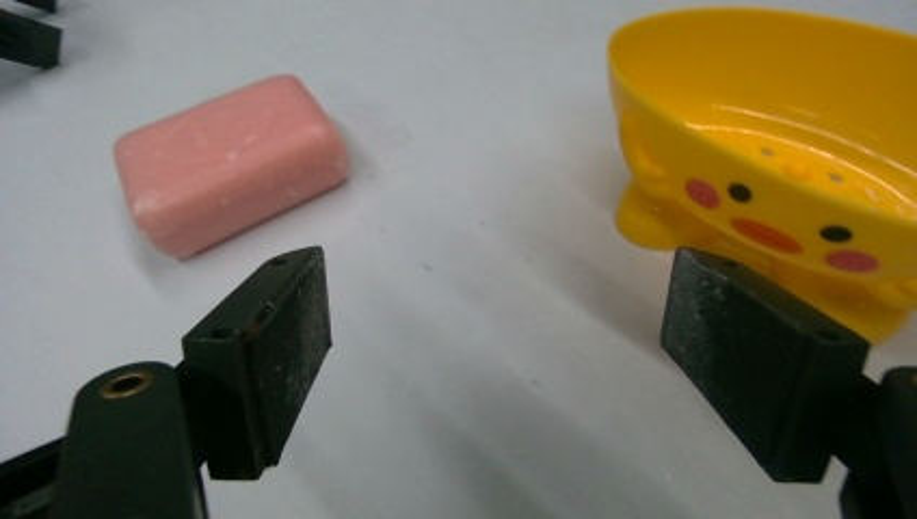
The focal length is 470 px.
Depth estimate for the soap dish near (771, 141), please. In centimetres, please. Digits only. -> 15.5
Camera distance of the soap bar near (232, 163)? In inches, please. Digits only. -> 6.5
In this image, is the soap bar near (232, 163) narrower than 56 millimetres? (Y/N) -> N
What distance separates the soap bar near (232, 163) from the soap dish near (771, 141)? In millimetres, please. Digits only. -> 183
